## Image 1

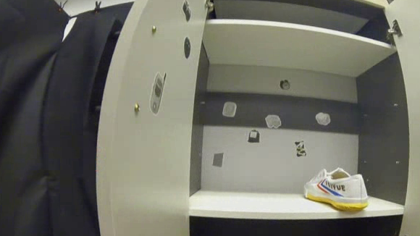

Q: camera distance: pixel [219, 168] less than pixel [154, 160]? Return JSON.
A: {"answer": false}
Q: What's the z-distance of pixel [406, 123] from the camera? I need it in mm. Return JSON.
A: {"answer_mm": 374}
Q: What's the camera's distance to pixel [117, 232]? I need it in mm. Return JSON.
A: {"answer_mm": 150}
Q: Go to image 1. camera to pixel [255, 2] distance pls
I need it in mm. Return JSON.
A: {"answer_mm": 597}
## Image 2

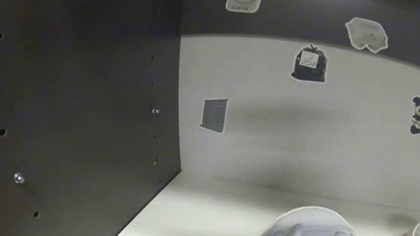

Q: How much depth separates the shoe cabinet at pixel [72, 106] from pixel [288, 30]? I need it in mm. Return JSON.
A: {"answer_mm": 74}
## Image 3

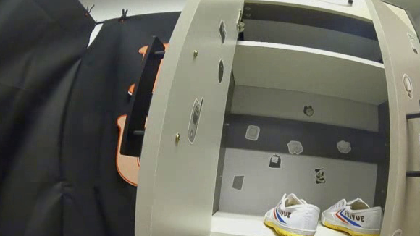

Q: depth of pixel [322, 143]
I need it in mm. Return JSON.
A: {"answer_mm": 626}
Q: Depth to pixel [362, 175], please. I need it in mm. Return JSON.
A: {"answer_mm": 569}
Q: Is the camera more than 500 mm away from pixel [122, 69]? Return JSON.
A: {"answer": true}
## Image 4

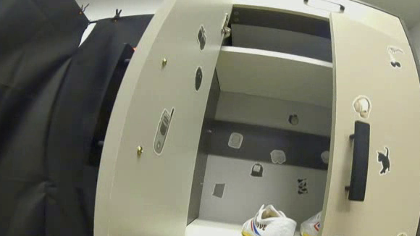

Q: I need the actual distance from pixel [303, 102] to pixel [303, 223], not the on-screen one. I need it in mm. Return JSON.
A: {"answer_mm": 406}
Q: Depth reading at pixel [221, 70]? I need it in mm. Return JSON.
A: {"answer_mm": 591}
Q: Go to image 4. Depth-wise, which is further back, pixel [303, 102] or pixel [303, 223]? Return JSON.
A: {"answer": "pixel [303, 102]"}
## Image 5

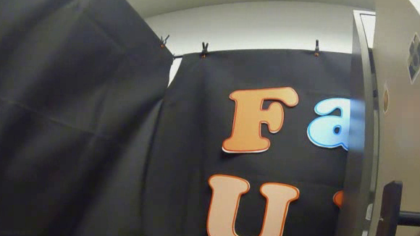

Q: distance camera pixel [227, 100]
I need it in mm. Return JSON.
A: {"answer_mm": 963}
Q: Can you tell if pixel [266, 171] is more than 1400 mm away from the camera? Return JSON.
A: {"answer": false}
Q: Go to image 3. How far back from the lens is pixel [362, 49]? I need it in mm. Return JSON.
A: {"answer_mm": 593}
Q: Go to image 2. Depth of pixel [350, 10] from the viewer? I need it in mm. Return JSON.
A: {"answer_mm": 181}
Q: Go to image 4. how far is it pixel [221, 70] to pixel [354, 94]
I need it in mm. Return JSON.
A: {"answer_mm": 337}
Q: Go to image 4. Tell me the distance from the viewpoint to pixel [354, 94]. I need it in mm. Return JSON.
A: {"answer_mm": 355}
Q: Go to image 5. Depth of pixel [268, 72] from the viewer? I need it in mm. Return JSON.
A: {"answer_mm": 988}
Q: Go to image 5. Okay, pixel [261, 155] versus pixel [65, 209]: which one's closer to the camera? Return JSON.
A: {"answer": "pixel [65, 209]"}
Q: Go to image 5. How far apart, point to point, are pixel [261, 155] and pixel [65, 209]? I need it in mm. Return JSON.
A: {"answer_mm": 659}
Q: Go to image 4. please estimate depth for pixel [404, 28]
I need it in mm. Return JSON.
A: {"answer_mm": 440}
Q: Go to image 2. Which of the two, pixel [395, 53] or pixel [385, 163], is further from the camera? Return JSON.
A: {"answer": "pixel [385, 163]"}
